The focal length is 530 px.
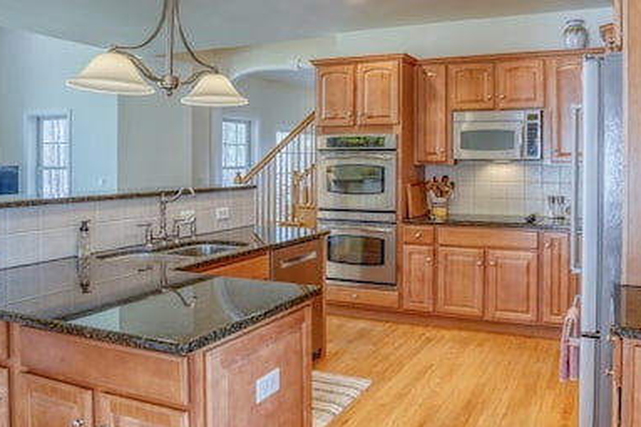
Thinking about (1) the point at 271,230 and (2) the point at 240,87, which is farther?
(2) the point at 240,87

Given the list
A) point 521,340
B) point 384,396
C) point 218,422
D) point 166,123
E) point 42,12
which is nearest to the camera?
point 218,422

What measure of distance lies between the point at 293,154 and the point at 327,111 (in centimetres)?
132

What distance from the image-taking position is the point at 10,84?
8.23 metres

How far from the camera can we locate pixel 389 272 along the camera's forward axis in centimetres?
456

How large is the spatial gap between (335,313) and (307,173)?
1593mm

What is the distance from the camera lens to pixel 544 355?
12.4ft

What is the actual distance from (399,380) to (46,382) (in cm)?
218

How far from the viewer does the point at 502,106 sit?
4226 millimetres

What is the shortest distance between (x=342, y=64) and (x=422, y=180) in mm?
1272

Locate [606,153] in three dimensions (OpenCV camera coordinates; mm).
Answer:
(1203, -251, 2101)

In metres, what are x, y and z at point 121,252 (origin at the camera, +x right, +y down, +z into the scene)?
(-1.00, 0.19, 2.89)

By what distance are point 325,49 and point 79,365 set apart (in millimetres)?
5010

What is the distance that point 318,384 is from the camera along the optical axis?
11.2 ft

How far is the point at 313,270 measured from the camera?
3544 mm

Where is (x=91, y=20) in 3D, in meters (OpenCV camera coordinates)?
(-2.15, -1.84, 5.22)

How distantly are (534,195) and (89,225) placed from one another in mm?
3466

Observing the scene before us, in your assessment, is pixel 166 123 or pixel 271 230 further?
pixel 166 123

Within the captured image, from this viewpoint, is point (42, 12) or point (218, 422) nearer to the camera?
point (218, 422)

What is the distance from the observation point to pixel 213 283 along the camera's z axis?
7.12 ft

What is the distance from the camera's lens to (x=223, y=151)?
8571mm

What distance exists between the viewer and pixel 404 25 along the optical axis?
4.90 metres

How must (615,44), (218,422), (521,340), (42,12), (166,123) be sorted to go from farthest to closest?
(166,123) > (42,12) > (521,340) > (615,44) > (218,422)
